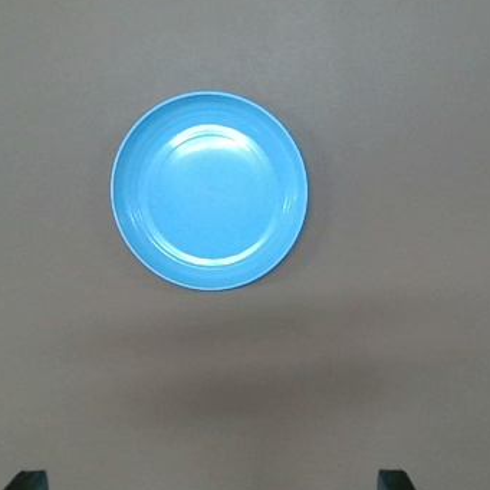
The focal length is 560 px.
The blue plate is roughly 19.6 cm across.
